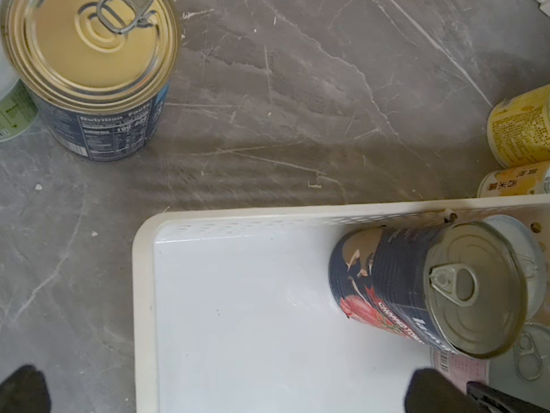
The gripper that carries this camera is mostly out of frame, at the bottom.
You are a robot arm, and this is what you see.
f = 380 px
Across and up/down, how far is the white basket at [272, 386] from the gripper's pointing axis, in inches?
Shift 1.5 inches right and 6.9 inches down.

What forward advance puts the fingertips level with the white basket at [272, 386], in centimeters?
Approx. 12.7 centimeters.

